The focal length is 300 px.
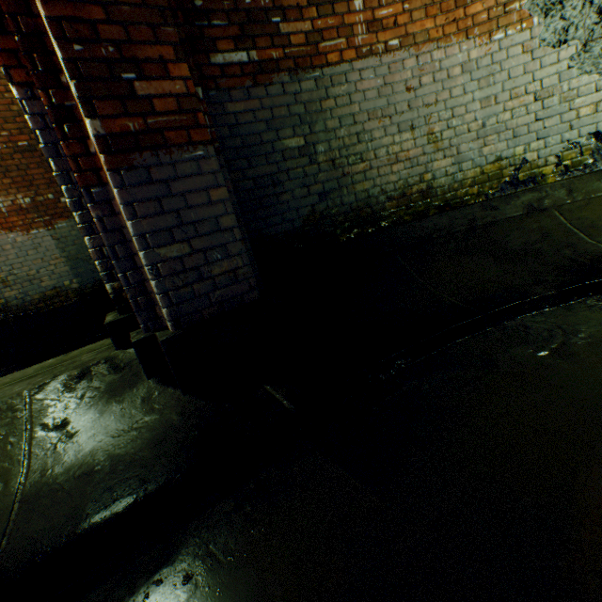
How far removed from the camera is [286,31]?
2715mm

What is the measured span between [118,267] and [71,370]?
84 centimetres

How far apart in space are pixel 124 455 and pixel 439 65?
422 centimetres

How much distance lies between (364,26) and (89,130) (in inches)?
107

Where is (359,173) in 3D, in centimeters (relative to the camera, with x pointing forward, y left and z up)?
(318, -62, 135)

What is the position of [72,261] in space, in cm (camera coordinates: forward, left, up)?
(621, 470, 80)

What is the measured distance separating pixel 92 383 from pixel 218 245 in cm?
126

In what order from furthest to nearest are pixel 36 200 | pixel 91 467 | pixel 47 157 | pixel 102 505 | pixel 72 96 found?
pixel 36 200, pixel 47 157, pixel 72 96, pixel 91 467, pixel 102 505

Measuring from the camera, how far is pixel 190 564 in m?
1.07

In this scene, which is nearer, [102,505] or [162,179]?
[102,505]

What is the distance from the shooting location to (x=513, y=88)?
121 inches

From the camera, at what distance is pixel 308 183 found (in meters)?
3.04

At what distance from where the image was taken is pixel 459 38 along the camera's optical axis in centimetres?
299

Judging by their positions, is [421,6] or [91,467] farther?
[421,6]

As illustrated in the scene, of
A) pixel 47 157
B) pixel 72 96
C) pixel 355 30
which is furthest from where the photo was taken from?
pixel 355 30

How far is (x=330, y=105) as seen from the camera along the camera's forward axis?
117 inches

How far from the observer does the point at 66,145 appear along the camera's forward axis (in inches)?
72.2

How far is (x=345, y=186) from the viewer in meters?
3.18

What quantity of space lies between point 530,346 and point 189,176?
2.33m

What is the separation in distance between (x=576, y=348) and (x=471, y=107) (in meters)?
2.77

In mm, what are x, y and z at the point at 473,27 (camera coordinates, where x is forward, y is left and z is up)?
(2953, -1693, 2681)

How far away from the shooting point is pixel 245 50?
2.62 meters

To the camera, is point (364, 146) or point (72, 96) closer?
point (72, 96)
